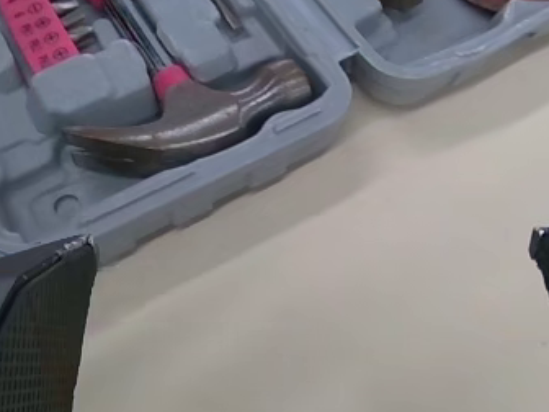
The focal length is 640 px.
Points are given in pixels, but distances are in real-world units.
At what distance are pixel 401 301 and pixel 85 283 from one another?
0.11 m

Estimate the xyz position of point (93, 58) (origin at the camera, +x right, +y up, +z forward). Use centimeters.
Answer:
(-5.8, 4.7, 20.4)

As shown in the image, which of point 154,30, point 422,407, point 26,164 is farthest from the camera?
point 154,30

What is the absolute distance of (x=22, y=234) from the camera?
183mm

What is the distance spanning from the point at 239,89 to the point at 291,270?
5.8cm

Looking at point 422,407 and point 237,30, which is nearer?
point 422,407

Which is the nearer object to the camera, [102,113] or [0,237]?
[0,237]

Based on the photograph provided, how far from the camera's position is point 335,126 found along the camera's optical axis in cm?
19.4

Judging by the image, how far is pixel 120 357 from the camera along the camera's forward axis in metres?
0.18

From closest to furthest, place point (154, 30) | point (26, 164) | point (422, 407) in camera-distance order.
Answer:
point (422, 407) → point (26, 164) → point (154, 30)

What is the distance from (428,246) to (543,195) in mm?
41

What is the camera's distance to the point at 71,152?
19.6 centimetres

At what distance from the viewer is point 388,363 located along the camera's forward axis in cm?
17.7

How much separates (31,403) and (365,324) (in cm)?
12.1

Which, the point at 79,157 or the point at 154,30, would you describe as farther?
the point at 154,30

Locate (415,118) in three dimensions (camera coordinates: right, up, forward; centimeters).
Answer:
(4.7, 2.9, 21.5)

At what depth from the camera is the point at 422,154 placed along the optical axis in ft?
0.69

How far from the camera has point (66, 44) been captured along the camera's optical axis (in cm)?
20.7

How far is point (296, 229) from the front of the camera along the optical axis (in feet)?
0.64

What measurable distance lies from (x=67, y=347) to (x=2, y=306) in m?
0.02

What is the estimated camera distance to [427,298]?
186 mm

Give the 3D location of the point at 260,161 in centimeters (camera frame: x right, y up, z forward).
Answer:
(-0.4, 1.3, 18.6)

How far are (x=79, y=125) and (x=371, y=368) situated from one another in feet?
0.37
